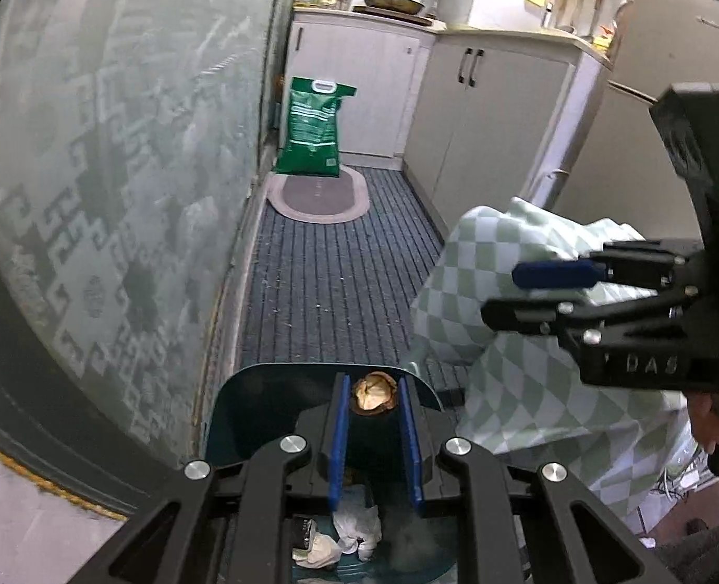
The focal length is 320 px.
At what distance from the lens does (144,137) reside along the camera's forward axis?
202 millimetres

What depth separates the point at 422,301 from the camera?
402 mm

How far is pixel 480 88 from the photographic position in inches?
29.68

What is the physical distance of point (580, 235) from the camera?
9.84 inches

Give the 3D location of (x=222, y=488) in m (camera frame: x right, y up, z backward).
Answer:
(-0.035, -0.049, -0.064)

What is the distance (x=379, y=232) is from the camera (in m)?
1.041

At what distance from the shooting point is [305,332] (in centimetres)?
69.8

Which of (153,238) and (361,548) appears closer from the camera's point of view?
(153,238)

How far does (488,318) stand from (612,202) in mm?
535

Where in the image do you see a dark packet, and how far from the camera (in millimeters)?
[303,531], 363 millimeters

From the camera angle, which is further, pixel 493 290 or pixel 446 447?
pixel 493 290

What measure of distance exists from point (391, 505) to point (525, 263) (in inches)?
15.33

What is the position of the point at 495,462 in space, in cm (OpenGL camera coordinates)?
(3.4, -4.3, -6.8)

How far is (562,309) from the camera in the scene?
0.113 meters

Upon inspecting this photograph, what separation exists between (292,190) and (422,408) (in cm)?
116.5

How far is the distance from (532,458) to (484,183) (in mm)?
739

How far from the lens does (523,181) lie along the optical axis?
623 millimetres

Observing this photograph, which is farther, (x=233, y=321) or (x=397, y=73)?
(x=397, y=73)
